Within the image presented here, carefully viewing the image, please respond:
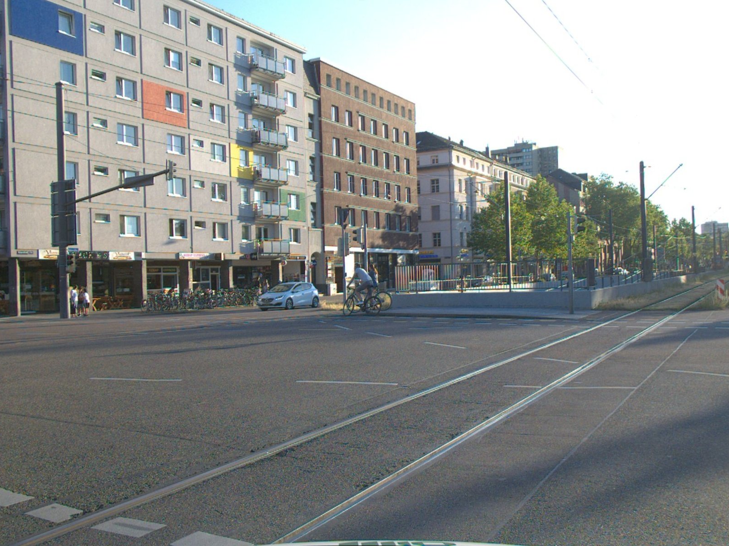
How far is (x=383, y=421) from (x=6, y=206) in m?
38.6

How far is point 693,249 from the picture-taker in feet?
240

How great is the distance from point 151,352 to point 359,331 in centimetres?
571

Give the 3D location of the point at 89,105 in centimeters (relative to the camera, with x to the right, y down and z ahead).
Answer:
(-1665, -966, 4441)

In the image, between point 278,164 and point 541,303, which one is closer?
point 541,303

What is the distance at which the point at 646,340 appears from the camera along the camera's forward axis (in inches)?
599

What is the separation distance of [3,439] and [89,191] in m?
40.0

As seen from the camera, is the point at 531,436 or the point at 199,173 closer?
the point at 531,436

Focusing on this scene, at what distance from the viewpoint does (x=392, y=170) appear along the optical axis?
79866 mm

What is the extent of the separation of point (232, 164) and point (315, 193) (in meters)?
12.0

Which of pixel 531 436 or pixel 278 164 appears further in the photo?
pixel 278 164

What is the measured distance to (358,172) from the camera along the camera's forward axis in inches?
2889

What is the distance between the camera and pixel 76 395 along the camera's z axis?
9.62 meters

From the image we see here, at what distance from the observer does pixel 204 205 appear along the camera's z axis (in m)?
53.1

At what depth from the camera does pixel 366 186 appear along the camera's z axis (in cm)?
7495

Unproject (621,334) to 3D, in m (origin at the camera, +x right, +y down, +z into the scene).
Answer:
(5.92, 1.34, 16.99)

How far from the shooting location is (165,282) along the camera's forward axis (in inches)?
2091

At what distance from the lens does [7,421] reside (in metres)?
7.98

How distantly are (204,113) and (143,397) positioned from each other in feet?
153

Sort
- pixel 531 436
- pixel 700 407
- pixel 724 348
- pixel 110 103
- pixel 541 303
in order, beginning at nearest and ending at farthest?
1. pixel 531 436
2. pixel 700 407
3. pixel 724 348
4. pixel 541 303
5. pixel 110 103

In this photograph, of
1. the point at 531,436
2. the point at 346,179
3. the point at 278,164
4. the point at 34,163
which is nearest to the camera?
the point at 531,436

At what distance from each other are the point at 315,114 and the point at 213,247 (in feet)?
62.4

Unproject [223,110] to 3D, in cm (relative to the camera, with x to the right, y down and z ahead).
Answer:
(-1073, -1175, 5565)
